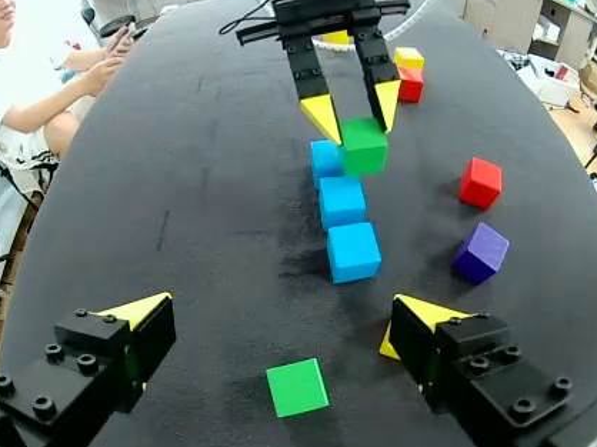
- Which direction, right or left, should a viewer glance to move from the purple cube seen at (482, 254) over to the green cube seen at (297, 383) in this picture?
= left
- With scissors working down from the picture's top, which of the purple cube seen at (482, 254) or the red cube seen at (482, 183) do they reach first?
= the red cube
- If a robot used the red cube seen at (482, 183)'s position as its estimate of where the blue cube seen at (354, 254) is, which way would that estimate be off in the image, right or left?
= right
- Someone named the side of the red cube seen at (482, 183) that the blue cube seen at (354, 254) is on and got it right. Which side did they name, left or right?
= left
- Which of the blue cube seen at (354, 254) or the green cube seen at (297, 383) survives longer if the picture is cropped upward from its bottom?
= the blue cube
